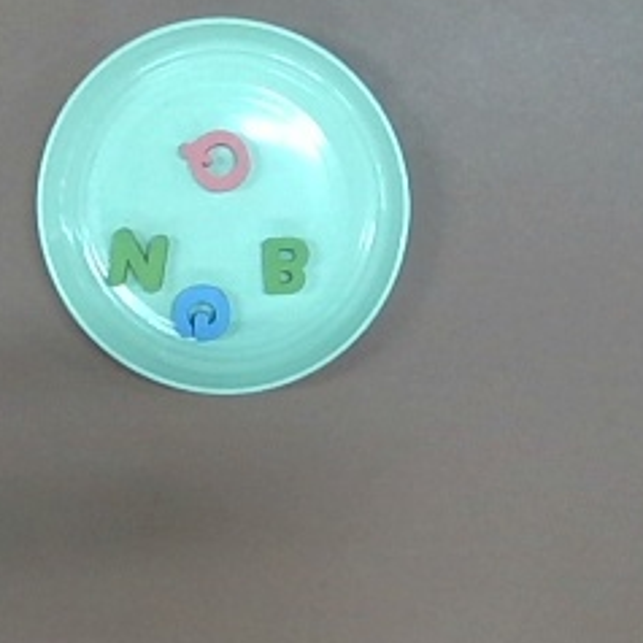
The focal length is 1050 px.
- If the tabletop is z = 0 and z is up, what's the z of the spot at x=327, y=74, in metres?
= 0.016
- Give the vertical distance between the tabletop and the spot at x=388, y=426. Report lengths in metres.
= 0.000
